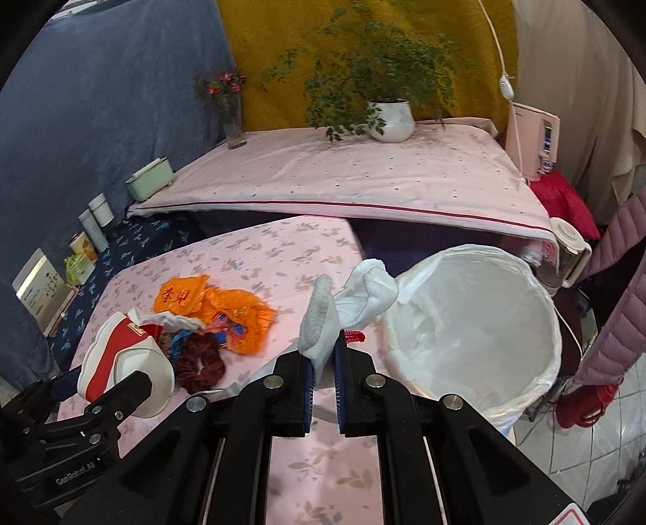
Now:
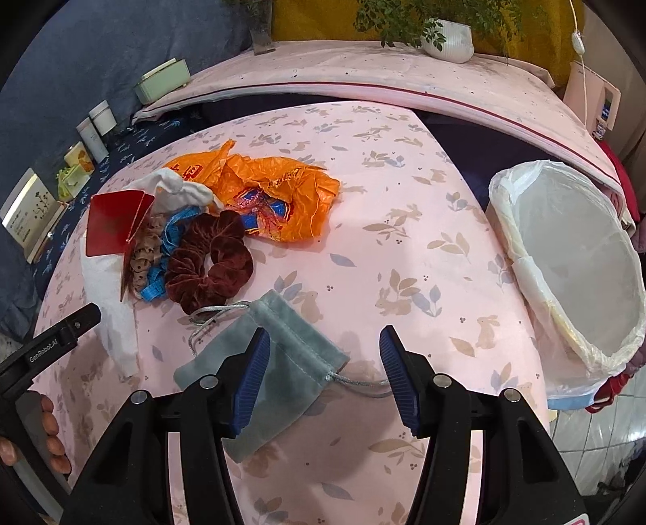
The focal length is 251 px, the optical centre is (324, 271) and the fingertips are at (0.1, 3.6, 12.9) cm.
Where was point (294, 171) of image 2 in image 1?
[244, 307]
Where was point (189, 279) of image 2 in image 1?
[189, 375]
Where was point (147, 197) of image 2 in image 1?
[159, 327]
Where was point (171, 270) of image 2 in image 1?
[178, 369]
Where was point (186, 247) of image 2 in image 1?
[185, 355]
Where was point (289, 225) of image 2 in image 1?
[245, 341]
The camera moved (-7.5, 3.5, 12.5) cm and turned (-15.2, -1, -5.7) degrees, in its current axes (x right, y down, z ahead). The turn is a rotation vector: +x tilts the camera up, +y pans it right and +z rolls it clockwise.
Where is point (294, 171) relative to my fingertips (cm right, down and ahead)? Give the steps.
Same point in image 1: (244, 307)
Lens distortion: too large to triangulate
Depth by eye ≈ 19.5 cm
Right of the camera ≈ -2.5 cm
Down from the camera ≈ -8.3 cm
From the fingertips = (right, down, depth) − fingertips = (-2.5, -8.3, 19.5) − (0.1, 3.6, 12.9) = (-2.6, -11.9, 6.6) cm
Would closing now pinch that exact spot? no
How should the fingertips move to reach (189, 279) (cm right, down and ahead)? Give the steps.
Same point in image 1: (189, 375)
Lens distortion: too large to triangulate
Depth by eye ≈ 16.2 cm
Right of the camera ≈ -9.7 cm
Down from the camera ≈ 0.6 cm
From the fingertips = (right, down, depth) − fingertips = (-9.7, 0.6, 16.2) − (0.1, 3.6, 12.9) = (-9.8, -3.0, 3.3) cm
Would closing now pinch that exact spot? no
